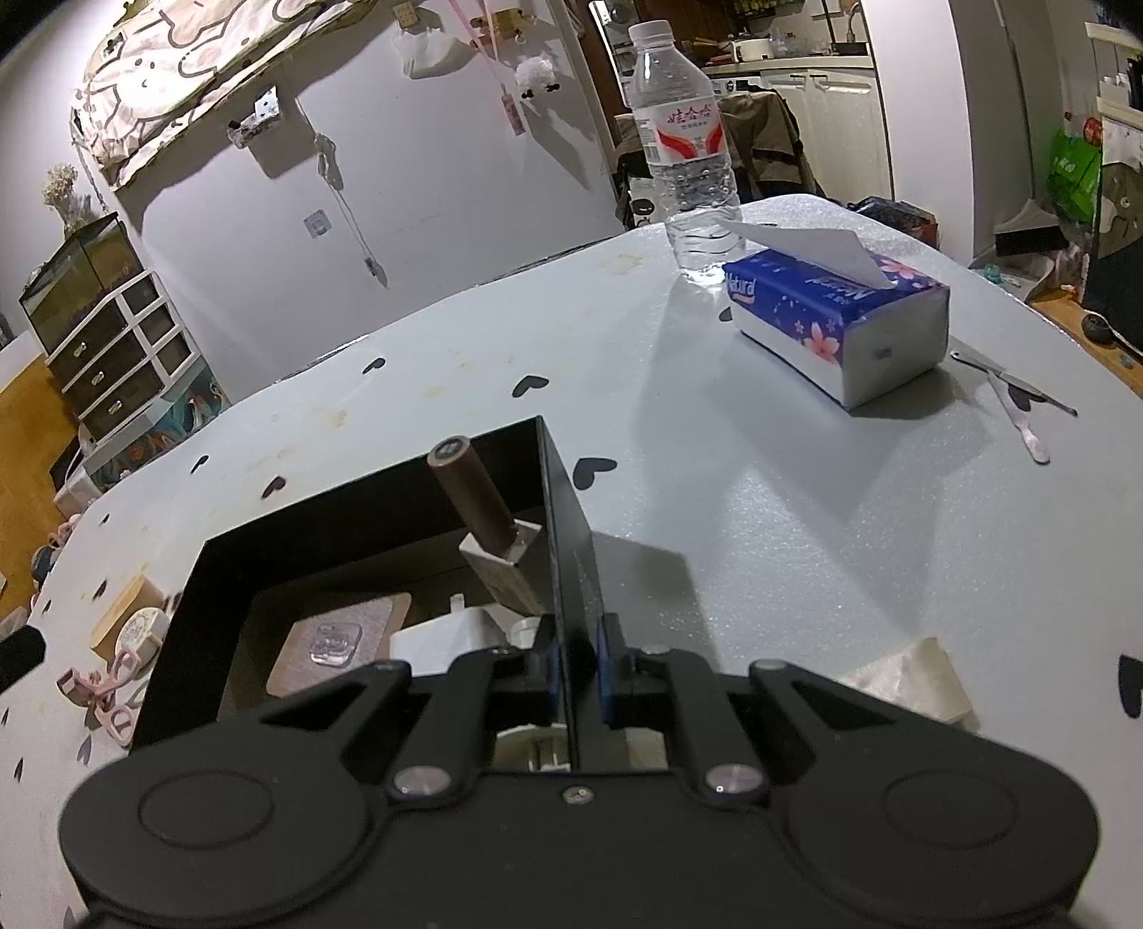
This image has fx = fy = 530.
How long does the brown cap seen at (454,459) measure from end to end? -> 1.9 in
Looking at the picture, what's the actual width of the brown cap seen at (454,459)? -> 0.7 in
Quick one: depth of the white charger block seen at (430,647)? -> 7.5 in
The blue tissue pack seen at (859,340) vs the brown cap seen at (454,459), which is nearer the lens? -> the brown cap
